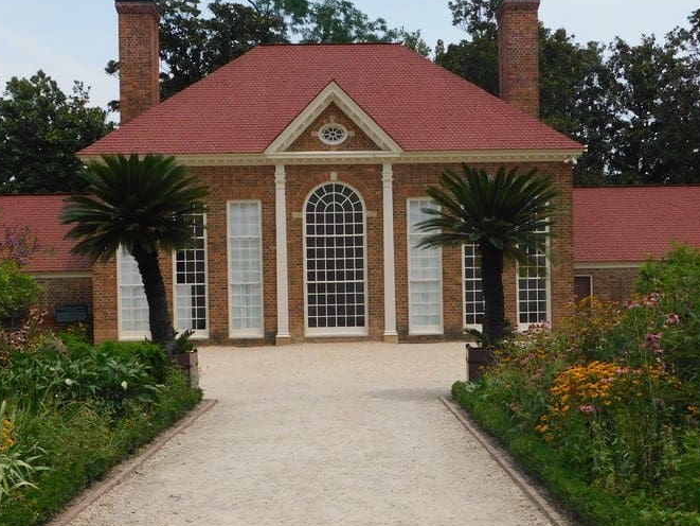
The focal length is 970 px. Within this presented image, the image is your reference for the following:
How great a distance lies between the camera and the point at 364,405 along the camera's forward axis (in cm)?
1450

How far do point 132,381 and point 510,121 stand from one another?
17666mm

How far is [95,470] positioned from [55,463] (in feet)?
1.80

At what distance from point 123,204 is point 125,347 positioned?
2.93m

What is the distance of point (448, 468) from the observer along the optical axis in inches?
384

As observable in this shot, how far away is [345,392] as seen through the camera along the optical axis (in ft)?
53.0

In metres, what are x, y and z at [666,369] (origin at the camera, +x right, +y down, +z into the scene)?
(2.89, 0.97, 8.77)

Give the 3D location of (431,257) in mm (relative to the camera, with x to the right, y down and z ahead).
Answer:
(2216, -155, 26310)

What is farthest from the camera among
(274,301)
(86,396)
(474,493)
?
(274,301)

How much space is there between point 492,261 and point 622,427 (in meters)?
8.63

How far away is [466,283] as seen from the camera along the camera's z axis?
26.2m

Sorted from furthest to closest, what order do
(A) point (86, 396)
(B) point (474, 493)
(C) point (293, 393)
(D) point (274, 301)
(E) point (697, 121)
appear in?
(E) point (697, 121)
(D) point (274, 301)
(C) point (293, 393)
(A) point (86, 396)
(B) point (474, 493)

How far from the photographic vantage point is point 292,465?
32.8 feet

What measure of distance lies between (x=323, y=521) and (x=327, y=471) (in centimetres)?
201

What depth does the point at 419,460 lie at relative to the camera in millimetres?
10184

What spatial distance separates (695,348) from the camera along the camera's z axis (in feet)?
20.8

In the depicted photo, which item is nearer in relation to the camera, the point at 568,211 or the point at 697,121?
the point at 568,211

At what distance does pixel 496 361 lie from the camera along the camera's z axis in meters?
15.0

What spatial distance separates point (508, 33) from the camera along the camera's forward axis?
96.4ft

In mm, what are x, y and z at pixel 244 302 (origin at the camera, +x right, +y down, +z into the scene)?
(-2865, 1078, 26238)

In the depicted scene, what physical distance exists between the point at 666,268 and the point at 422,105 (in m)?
9.60

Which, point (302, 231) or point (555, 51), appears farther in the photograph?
point (555, 51)

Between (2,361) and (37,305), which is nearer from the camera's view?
(2,361)
